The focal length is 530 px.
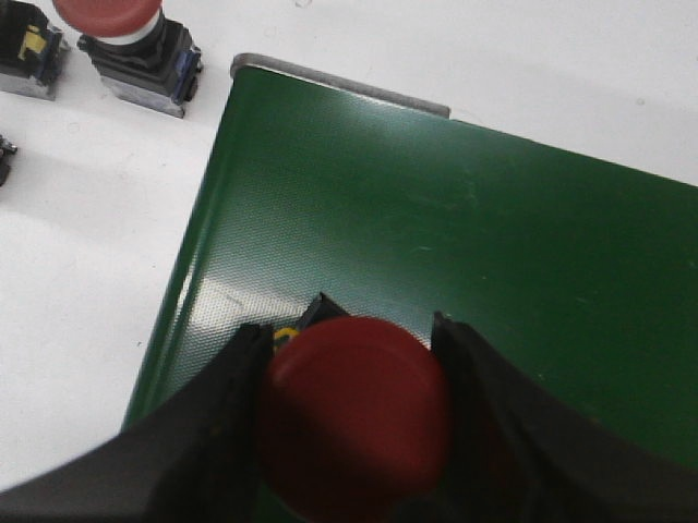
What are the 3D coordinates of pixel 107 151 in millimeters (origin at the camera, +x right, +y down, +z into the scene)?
(-114, -40, 253)

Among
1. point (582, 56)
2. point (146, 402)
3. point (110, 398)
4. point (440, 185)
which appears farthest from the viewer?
point (582, 56)

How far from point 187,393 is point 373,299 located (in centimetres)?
9.7

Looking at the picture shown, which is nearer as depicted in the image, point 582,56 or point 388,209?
point 388,209

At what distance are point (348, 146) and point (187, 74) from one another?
0.103m

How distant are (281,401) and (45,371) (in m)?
0.176

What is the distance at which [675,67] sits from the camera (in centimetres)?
28.7

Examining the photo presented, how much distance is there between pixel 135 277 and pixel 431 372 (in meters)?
0.176

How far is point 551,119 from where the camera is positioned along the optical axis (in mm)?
275

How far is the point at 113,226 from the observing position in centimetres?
24.6

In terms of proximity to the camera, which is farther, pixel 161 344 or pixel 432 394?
pixel 161 344

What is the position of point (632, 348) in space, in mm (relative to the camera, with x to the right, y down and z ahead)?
(96, 38, 183)

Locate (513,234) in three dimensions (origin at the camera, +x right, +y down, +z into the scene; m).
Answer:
(0.057, -0.001, 0.188)

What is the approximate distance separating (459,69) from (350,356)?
0.692 feet

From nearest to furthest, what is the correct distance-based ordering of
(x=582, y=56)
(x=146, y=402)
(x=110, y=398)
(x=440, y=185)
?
1. (x=146, y=402)
2. (x=440, y=185)
3. (x=110, y=398)
4. (x=582, y=56)

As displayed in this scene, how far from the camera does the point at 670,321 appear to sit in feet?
0.610

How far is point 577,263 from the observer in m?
0.188

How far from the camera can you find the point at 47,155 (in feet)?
0.821

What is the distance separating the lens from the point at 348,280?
18.0 cm

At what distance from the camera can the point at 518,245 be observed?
0.187 meters

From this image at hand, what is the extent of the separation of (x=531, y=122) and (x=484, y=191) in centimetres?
10.4

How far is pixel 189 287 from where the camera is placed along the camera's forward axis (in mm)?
177

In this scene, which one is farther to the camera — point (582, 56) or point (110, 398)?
point (582, 56)
